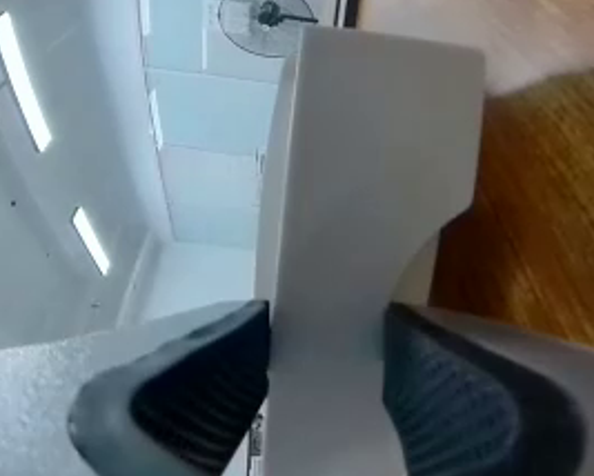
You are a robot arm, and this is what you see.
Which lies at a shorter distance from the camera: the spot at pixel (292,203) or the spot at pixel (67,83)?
The spot at pixel (292,203).
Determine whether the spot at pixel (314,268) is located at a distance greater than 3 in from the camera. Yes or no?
Yes.
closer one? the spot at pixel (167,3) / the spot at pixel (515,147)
The spot at pixel (515,147).
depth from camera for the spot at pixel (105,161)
About 166.9 in.
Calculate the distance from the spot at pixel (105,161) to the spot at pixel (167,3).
About 97.7 in.
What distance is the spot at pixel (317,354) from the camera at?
About 4.6 in.
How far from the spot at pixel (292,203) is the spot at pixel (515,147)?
About 3.2 in.
